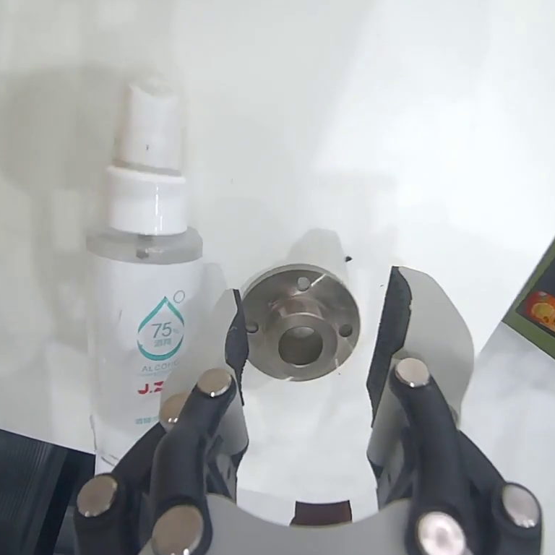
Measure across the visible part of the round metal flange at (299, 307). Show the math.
Actual size ≈ 5.2 cm
Opposite edges: (295, 264), (308, 379)
Size in the image = √((308 − 295)² + (379 − 264)²) = 116 px
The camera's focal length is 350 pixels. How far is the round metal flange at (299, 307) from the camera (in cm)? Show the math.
Distance = focal length × actual size / size in the image = 350 × 5.2 / 116 = 15.7 cm
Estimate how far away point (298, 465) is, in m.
0.197
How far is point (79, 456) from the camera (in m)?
0.585
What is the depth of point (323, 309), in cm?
14.8
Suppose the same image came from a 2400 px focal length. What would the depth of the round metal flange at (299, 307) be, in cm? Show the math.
Distance = focal length × actual size / size in the image = 2400 × 5.2 / 116 = 107.6 cm
